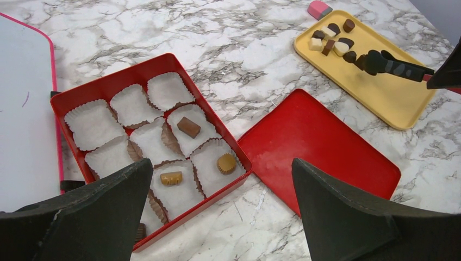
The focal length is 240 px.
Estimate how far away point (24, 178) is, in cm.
28.9
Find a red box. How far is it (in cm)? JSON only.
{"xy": [104, 87], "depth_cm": 37.7}
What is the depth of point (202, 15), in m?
0.544
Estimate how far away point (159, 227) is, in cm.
32.8
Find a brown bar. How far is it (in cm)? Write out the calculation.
Pixel: (187, 127)
Endpoints: (179, 121), (198, 133)
Size in the image = √((198 - 179)² + (133 - 121)²) = 22 px
Actual size ≈ 3.8 cm
Distance from the camera = focal length · actual size / size in the image = 240 · 3.8 / 22 = 41.5 cm
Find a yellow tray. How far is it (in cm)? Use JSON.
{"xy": [396, 97], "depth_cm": 51.1}
